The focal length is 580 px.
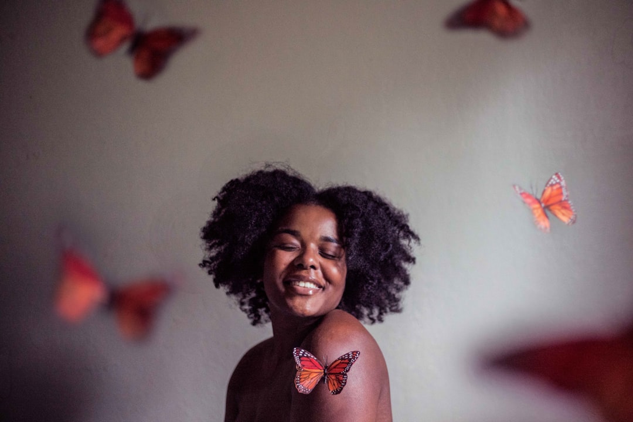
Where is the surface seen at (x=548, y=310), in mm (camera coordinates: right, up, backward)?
(612, -262, -1529)

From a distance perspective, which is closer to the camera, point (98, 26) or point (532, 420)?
point (532, 420)

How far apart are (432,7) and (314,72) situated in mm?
403

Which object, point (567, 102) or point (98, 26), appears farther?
point (98, 26)

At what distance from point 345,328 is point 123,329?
935mm

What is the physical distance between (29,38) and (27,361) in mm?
1055

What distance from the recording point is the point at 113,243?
1839mm

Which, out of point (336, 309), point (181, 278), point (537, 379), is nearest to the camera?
point (336, 309)

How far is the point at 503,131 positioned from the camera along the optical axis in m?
1.61

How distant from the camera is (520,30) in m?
1.63

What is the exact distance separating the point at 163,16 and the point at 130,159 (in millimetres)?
481

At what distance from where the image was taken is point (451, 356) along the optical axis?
161 cm

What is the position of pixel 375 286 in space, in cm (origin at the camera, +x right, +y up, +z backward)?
(15, -19, -144)

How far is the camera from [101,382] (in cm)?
180

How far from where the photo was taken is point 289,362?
4.26 ft

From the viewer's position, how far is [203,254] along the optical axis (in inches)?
70.9

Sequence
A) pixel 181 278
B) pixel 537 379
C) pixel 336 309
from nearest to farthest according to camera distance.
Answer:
1. pixel 336 309
2. pixel 537 379
3. pixel 181 278

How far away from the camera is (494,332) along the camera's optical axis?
5.17ft

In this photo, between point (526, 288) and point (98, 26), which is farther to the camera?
point (98, 26)

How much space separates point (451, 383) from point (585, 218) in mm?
571

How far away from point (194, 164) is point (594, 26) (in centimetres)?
122

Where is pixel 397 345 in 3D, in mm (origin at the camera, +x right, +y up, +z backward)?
(230, -384, -1656)

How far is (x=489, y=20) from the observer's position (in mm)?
1680
